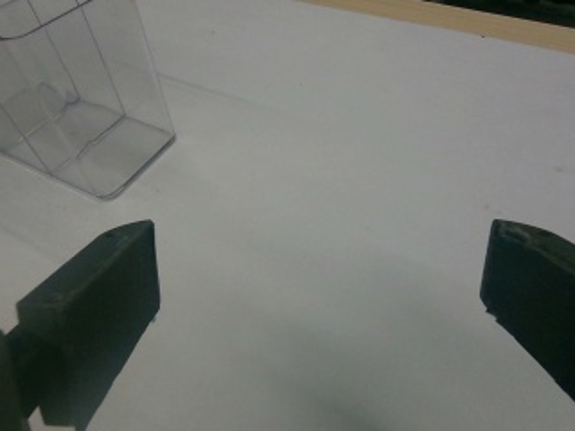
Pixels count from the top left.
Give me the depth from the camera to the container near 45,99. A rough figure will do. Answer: approx. 6 inches
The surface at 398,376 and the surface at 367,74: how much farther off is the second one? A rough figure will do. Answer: approx. 5 inches
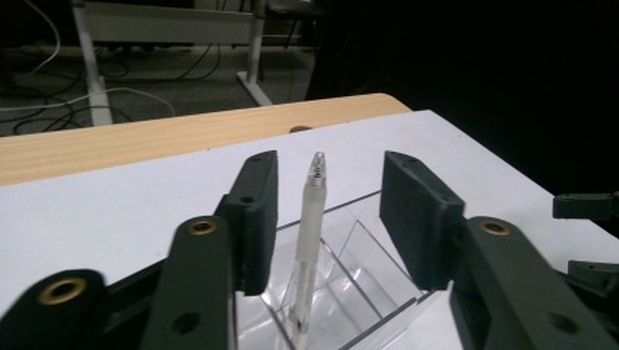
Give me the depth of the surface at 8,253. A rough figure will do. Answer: approx. 8 inches
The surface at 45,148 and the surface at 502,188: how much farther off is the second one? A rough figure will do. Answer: approx. 4 inches
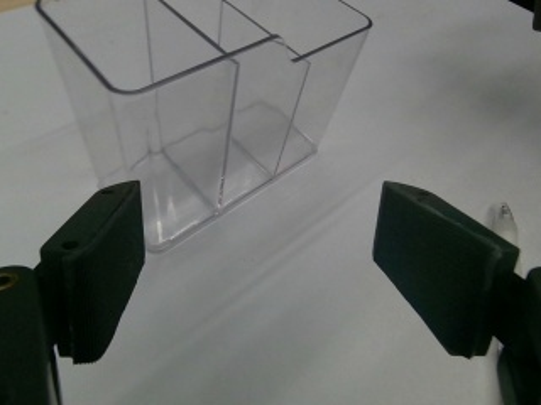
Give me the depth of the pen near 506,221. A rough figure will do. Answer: approx. 9 inches
